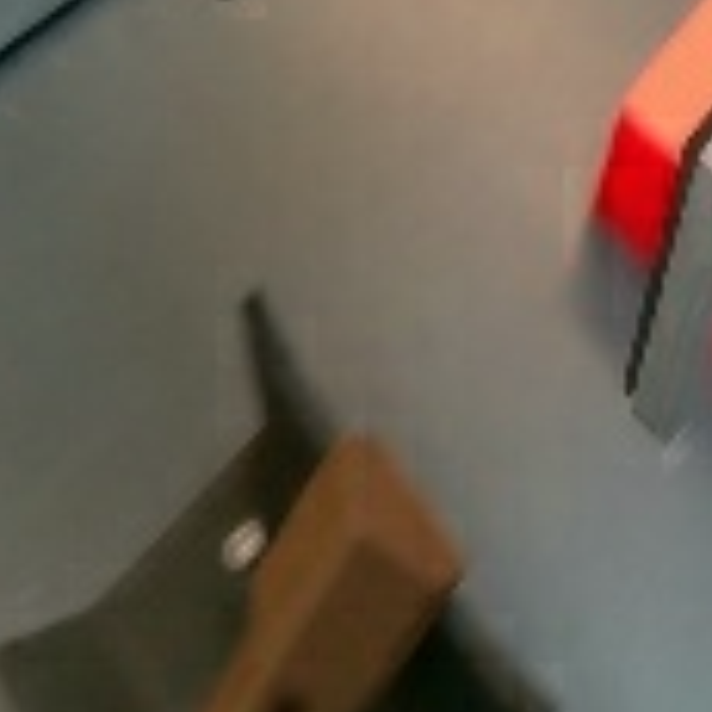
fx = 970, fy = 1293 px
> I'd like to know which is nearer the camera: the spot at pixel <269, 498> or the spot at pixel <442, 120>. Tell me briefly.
Should be the spot at pixel <269, 498>.
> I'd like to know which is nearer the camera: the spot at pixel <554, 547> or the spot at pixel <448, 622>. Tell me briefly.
Should be the spot at pixel <448, 622>.
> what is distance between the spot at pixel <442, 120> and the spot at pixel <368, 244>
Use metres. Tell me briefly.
Roughly 0.053 metres in a straight line.
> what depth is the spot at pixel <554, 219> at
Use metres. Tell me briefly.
About 0.370 metres from the camera.
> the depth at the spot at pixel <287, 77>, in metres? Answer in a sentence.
The spot at pixel <287, 77> sits about 0.392 metres away.
